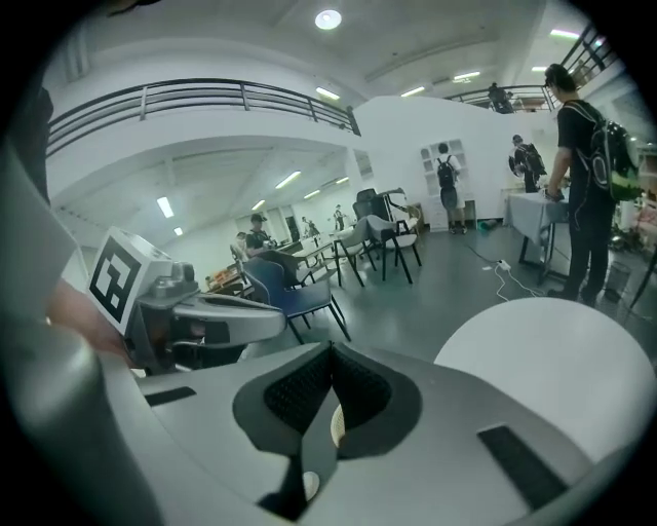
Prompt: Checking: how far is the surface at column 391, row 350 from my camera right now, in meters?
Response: 0.978 meters

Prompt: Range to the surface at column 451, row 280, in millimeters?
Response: 1435 millimeters

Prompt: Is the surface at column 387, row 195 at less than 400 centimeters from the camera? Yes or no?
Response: yes

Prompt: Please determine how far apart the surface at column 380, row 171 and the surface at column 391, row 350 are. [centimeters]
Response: 428.9 centimeters

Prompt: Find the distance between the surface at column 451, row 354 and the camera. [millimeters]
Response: 217 millimeters

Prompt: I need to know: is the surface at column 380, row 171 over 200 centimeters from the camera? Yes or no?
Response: yes

